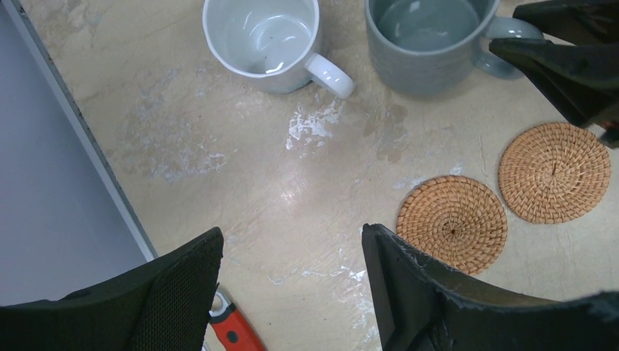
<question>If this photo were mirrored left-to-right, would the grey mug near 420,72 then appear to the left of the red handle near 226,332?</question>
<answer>Yes</answer>
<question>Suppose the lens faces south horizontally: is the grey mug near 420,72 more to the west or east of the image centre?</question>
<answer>West</answer>
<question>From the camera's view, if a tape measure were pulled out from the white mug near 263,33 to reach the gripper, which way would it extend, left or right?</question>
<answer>Right</answer>
